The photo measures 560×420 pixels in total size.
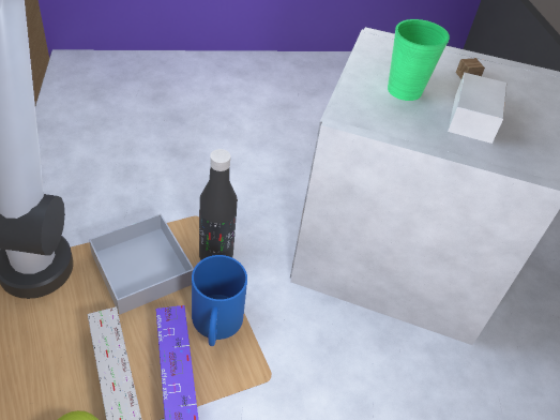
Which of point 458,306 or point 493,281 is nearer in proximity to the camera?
point 493,281

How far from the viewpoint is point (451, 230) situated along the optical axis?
0.806 metres

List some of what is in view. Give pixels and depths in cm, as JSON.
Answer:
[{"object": "box", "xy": [478, 107], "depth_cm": 74.0}, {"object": "tray", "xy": [140, 263], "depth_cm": 98.4}, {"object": "block", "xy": [470, 68], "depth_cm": 83.0}]

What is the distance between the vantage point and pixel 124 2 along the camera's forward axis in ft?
4.349

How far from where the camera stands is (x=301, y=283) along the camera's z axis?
3.254ft

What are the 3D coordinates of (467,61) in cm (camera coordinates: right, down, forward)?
(26.5, -21.1, 84.0)

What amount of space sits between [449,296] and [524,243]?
15.5 cm

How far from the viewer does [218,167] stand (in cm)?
84.8

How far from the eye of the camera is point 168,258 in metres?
0.997

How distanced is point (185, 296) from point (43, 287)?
22.6cm

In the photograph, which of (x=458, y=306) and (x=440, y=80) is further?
(x=458, y=306)

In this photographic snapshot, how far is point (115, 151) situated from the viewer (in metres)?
1.168

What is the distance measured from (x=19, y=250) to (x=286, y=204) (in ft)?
1.604

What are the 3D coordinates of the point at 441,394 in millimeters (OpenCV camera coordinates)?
(233, 267, 896)

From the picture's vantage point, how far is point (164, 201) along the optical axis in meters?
1.090

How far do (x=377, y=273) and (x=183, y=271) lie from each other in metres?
0.317

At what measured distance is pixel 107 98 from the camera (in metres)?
1.284
